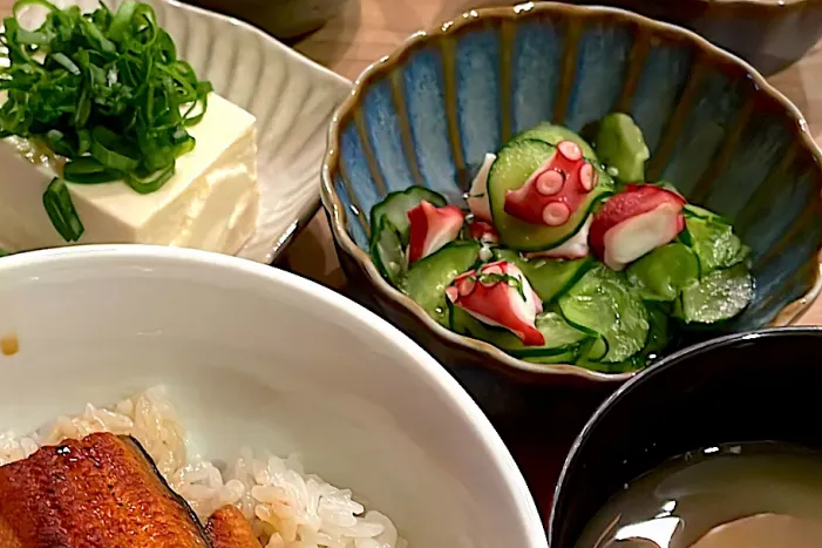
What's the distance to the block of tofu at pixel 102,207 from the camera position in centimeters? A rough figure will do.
46
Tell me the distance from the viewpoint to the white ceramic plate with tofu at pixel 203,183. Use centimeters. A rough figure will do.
47
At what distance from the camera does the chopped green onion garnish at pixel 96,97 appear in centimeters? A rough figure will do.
47
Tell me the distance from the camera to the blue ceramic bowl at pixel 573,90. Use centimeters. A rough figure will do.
50
